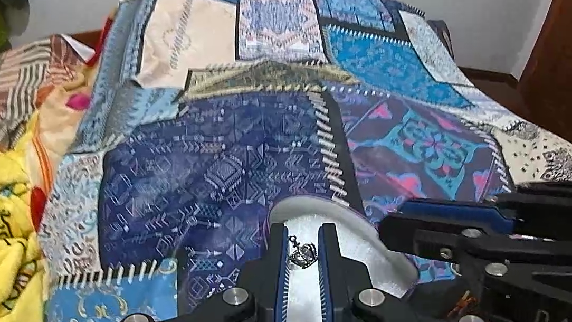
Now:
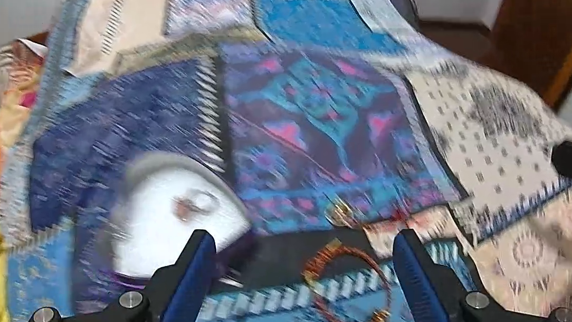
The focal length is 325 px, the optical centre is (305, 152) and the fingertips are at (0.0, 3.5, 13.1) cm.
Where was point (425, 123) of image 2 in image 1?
[512, 181]
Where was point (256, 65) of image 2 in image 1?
[368, 109]
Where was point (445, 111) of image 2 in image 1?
[526, 171]
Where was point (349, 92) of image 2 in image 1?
[454, 147]
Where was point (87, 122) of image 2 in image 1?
[181, 143]
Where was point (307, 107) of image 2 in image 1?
[424, 160]
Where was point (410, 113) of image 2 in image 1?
[501, 171]
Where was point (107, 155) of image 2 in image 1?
[219, 188]
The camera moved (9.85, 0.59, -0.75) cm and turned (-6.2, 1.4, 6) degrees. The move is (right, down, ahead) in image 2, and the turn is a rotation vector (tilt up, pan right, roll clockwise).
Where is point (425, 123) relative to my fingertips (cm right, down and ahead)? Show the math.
In image 1: (512, 181)
Lens distortion: too large to triangulate
Depth by eye ~ 32.5 cm
Right of the camera ~ 12.6 cm
Down from the camera ~ -3.1 cm
From the fingertips = (right, down, depth) - fingertips = (12.6, -3.1, 32.5) - (0.0, 3.5, 13.1) = (12.6, -6.6, 19.4) cm
Would closing now pinch that exact spot? no
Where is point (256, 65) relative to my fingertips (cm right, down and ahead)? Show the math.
In image 1: (368, 109)
Lens distortion: small
Without the rotation = (368, 109) rotated by (6.2, -1.4, -6) degrees = (354, 67)
Disparity in x = 354 - 256 = 98 px
Pixels from centre = 354 - 305 = 49 px
Depth = (focal length * move right - pixels from centre * move ahead) / disparity = (325 * 9.85 - 49 * (-0.75)) / 98 = (3201.25 - (-36.75)) / 98 = 3238 / 98 = 33.0 cm
Right of the camera ~ -5.1 cm
Down from the camera ~ -9.2 cm
From the fingertips = (right, down, depth) - fingertips = (-5.1, -9.2, 33.0) - (0.0, 3.5, 13.1) = (-5.1, -12.7, 19.9) cm
Would closing now pinch that exact spot? no
